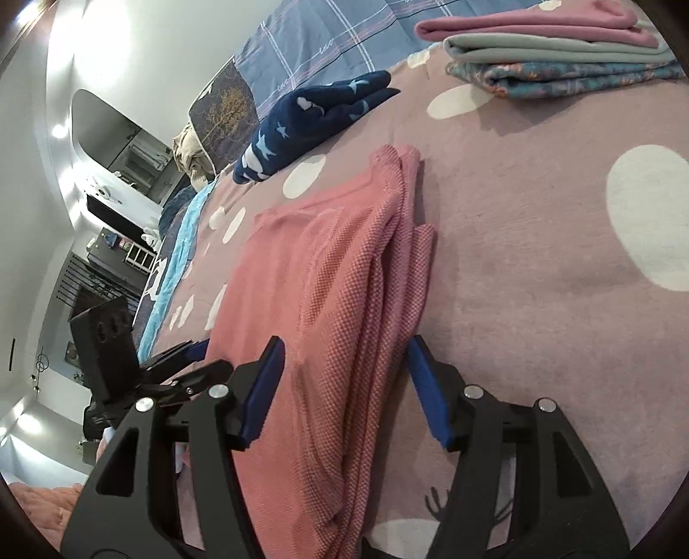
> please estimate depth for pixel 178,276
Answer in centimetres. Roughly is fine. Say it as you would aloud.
Seventy centimetres
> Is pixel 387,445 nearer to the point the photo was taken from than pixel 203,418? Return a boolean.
False
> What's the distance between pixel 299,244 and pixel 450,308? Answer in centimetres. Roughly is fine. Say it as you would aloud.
Twelve centimetres
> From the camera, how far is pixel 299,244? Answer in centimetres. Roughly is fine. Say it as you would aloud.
Eighteen centimetres
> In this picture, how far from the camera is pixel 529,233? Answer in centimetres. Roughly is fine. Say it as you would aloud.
Nine centimetres
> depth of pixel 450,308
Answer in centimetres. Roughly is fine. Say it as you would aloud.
Eleven centimetres
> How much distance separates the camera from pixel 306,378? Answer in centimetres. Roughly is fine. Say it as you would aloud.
Eleven centimetres
